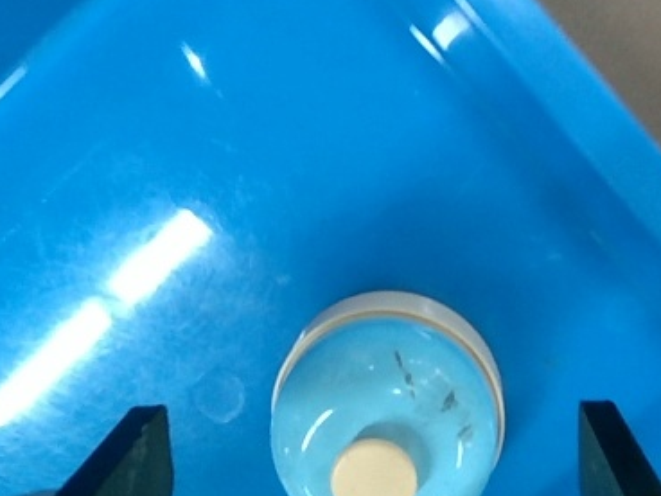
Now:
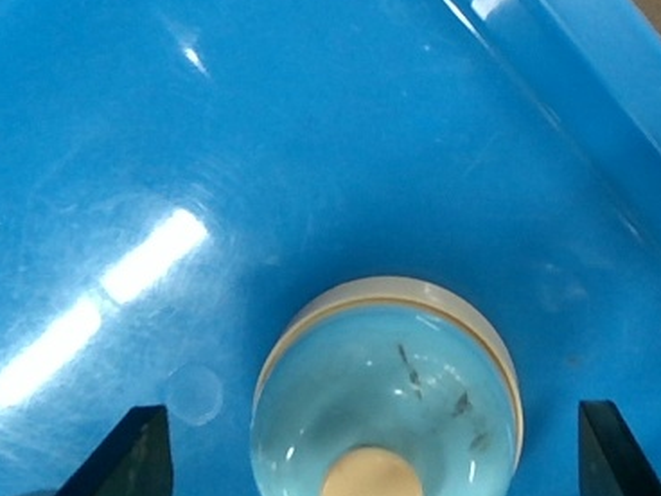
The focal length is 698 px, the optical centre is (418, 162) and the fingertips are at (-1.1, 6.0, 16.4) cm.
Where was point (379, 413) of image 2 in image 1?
[379, 409]
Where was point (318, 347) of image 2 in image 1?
[329, 354]
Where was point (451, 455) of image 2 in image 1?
[440, 444]
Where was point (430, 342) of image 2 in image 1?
[422, 348]
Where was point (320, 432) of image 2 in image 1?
[330, 425]
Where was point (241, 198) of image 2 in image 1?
[250, 214]
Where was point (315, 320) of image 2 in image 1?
[325, 330]
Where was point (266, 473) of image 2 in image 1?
[285, 462]
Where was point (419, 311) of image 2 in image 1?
[413, 322]
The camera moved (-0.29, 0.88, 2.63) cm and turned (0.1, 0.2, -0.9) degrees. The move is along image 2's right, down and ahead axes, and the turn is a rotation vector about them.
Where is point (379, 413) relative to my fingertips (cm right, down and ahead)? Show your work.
Match in image 1: (379, 409)
Lens distortion: small
With the camera's turn undone = (379, 409) rotated by (-0.1, -0.2, 0.9) degrees = (373, 410)
Parallax in x = 373 - 379 = -6 px, too small to triangulate
Depth ≈ 14.4 cm
Right of the camera = (x - centre x) * depth / focal length = (379 - 418) * 14.4 / 698 = -0.8 cm
Down from the camera = (y - centre y) * depth / focal length = (413 - 162) * 14.4 / 698 = 5.2 cm
From the fingertips = (right, down, depth) - fingertips = (-0.8, 5.2, 14.4) - (-1.1, 6.0, 16.4) = (0.3, -0.8, -2.0) cm
Is that point where the fingertips would close? yes
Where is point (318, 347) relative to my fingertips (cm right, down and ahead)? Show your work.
Match in image 1: (329, 354)
Lens distortion: small
With the camera's turn undone = (329, 354) rotated by (-0.1, -0.2, 0.9) degrees = (323, 354)
Parallax in y = 354 - 347 = 7 px, too small to triangulate
Depth ≈ 15.1 cm
Right of the camera = (x - centre x) * depth / focal length = (318 - 418) * 15.1 / 698 = -2.2 cm
Down from the camera = (y - centre y) * depth / focal length = (347 - 162) * 15.1 / 698 = 4.0 cm
From the fingertips = (right, down, depth) - fingertips = (-2.2, 4.0, 15.1) - (-1.1, 6.0, 16.4) = (-1.1, -2.0, -1.3) cm
Is that point where the fingertips would close? no
